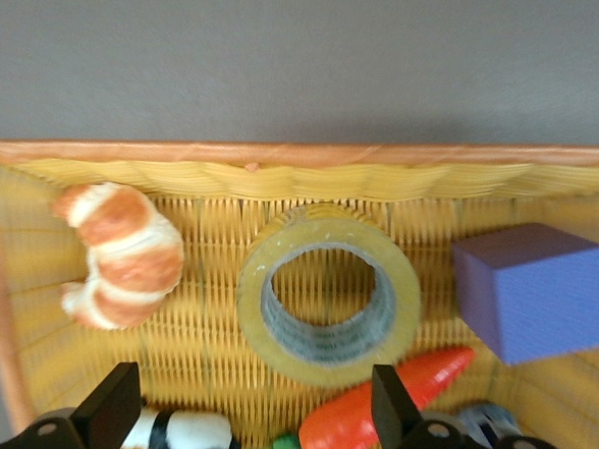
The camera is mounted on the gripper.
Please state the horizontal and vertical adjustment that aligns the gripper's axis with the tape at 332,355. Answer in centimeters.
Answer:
right by 4.5 / down by 2.3
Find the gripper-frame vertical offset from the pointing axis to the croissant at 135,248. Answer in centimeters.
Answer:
up by 5.0
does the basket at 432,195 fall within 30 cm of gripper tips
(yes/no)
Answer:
Yes.
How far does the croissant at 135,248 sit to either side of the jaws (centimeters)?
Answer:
left by 7.6
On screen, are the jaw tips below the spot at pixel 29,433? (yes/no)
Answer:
No.
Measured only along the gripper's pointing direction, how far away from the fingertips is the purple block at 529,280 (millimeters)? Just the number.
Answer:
55
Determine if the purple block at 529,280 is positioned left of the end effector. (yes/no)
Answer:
No.
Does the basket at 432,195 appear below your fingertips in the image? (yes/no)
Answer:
No.
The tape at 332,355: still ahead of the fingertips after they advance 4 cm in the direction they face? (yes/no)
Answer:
Yes.
